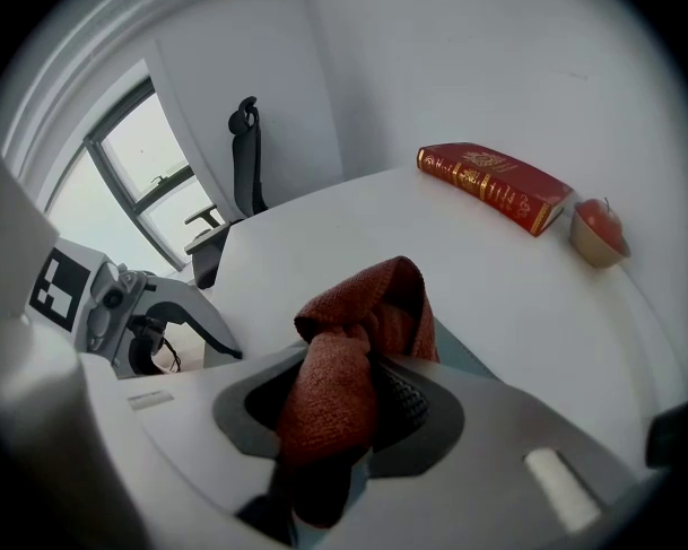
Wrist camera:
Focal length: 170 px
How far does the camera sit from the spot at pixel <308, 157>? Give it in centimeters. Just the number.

106.5

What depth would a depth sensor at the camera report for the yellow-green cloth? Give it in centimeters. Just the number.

Not found.

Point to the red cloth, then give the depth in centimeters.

<353, 347>, 9.0 centimeters

